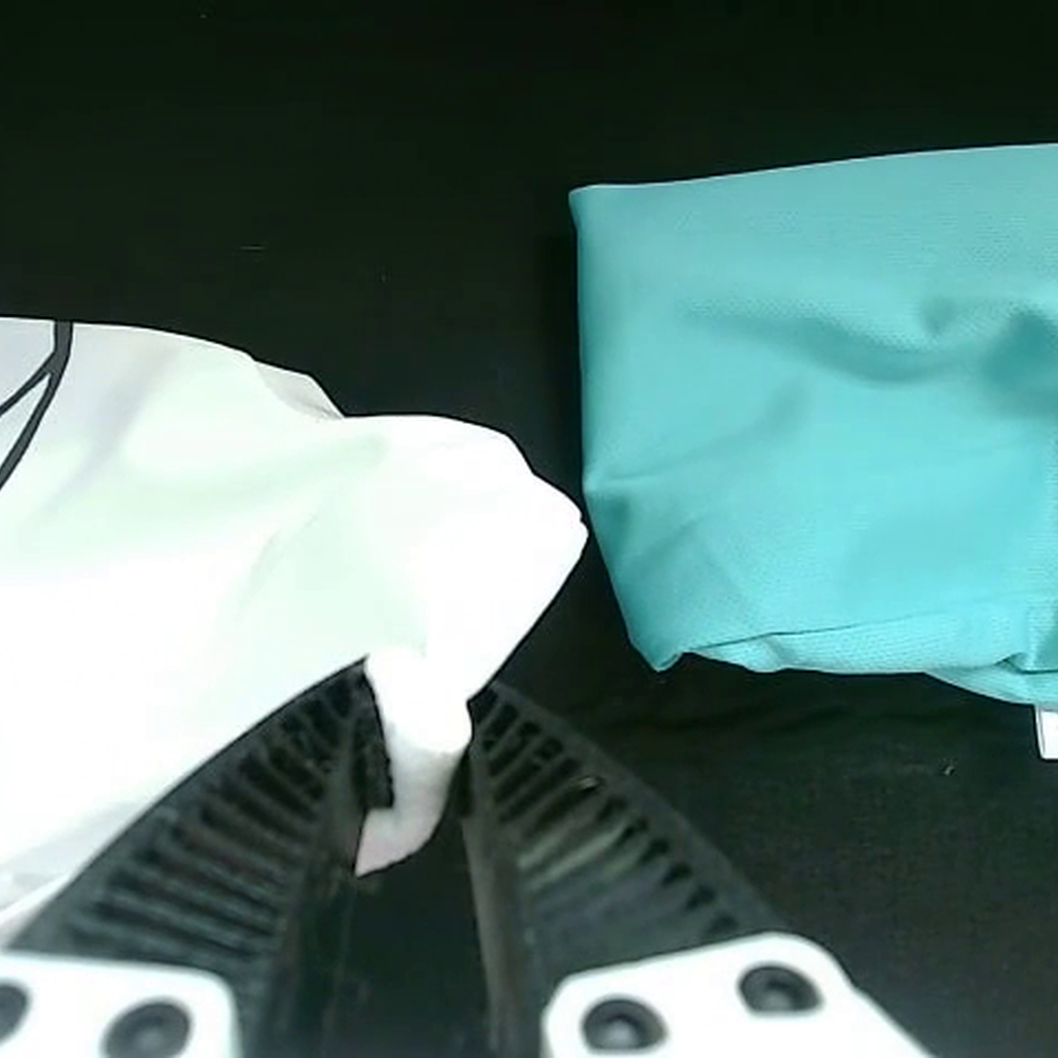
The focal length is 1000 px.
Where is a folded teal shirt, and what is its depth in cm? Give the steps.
Pixel: (860, 395)
Edge pixels: (869, 159), (869, 673)
Apparent size = 673 − 159 = 514 px
Physical size ≈ 13.6 cm
Depth = focal length × physical size ÷ apparent size = 1000 × 13.6 ÷ 514 = 26.5 cm
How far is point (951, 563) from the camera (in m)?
0.251
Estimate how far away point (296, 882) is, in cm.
9.3
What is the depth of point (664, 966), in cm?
7.9
